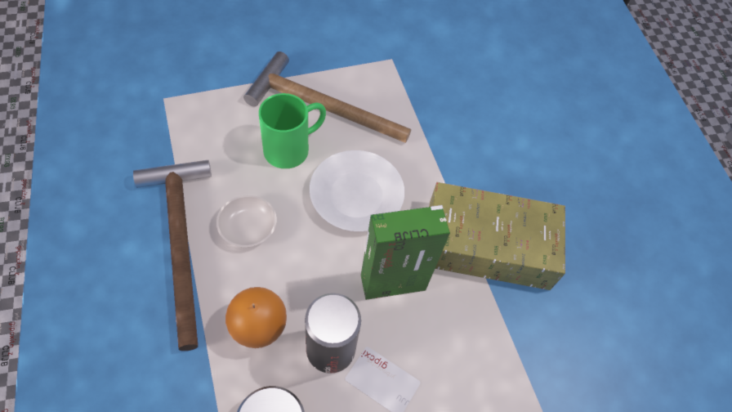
Question: does pixel (347, 230) sit further than 500 mm away from the lens
(Y/N)
Answer: Y

Question: Is the camera closer to the card @ (382, 381) than to the hammer @ (314, 96)? (Y/N)
Answer: Y

Question: How far away does the can @ (332, 332) sit from the point where this was shot?
Answer: around 687 mm

Question: Quick one: depth of the box @ (403, 251)?
Answer: around 720 mm

Question: Which of pixel (81, 407) and pixel (281, 74) is at the greater distance from the camera?
Answer: pixel (281, 74)

Question: nearer the camera? pixel (277, 30) or pixel (377, 370)
Answer: pixel (377, 370)

